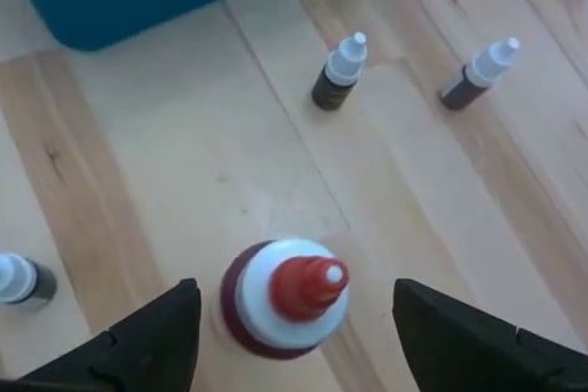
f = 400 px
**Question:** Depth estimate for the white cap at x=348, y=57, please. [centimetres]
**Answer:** 18.9

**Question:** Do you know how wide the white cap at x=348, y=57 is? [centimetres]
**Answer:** 1.5

